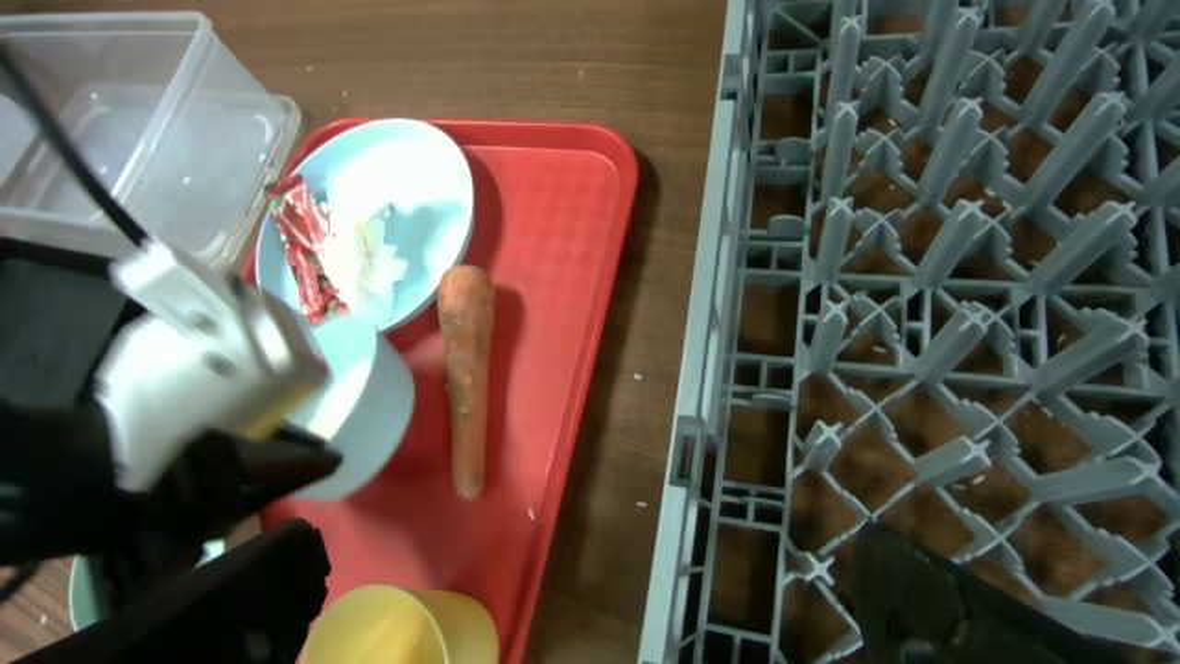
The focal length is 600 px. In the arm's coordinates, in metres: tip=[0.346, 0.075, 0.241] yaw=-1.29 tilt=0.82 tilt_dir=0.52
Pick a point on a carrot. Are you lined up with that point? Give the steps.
Carrot: at (465, 286)
Spot straight below the gripper: (679, 554)
Offset right in the image ≈ -0.133 m
Offset up in the image ≈ 0.157 m
Image right, in the arm's axes = (cos(yaw), sin(yaw)) = (cos(-1.29), sin(-1.29)) = (0.277, -0.961)
Image up, in the arm's axes = (-sin(yaw), cos(yaw)) = (0.961, 0.277)
Move = offset right * image right + offset up * image up = -0.133 * (0.277, -0.961) + 0.157 * (0.961, 0.277) = (0.114, 0.171) m
Target = tip + move = (0.346, 0.075) + (0.114, 0.171) = (0.460, 0.246) m
Distance to move = sqrt(0.114^2 + 0.171^2) = 0.206 m
Lined up (within 0.02 m)? 0.206 >= 0.02, so no
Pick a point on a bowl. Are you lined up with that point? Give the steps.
Bowl: at (391, 163)
Spot straight below the gripper: (679, 554)
Offset right in the image ≈ -0.221 m
Offset up in the image ≈ 0.287 m
Image right, in the arm's axes = (cos(yaw), sin(yaw)) = (cos(-1.29), sin(-1.29)) = (0.277, -0.961)
Image up, in the arm's axes = (-sin(yaw), cos(yaw)) = (0.961, 0.277)
Move = offset right * image right + offset up * image up = -0.221 * (0.277, -0.961) + 0.287 * (0.961, 0.277) = (0.215, 0.292) m
Target = tip + move = (0.346, 0.075) + (0.215, 0.292) = (0.561, 0.367) m
Distance to move = sqrt(0.215^2 + 0.292^2) = 0.363 m
Lined up (within 0.02 m)? 0.363 >= 0.02, so no
